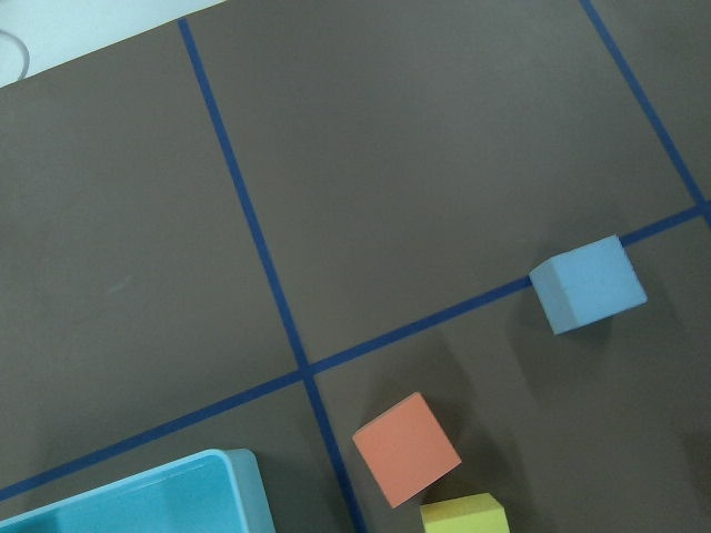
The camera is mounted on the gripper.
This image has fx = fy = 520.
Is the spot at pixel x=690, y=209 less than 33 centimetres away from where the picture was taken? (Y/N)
N.
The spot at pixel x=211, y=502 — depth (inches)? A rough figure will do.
~18 inches.
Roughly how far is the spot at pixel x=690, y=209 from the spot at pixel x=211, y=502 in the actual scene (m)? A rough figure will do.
~0.51 metres.
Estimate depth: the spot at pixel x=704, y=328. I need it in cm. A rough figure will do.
~46 centimetres.
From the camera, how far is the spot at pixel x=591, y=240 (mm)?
~485 millimetres.
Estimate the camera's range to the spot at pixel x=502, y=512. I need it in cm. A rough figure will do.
~38 centimetres.
